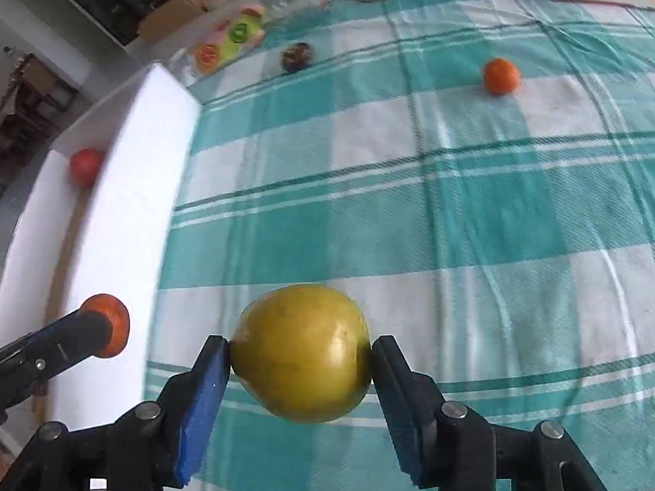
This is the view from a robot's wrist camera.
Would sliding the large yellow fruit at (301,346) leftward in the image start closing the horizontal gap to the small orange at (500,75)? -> No.
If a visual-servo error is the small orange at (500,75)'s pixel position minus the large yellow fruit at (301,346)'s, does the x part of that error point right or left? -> Right.
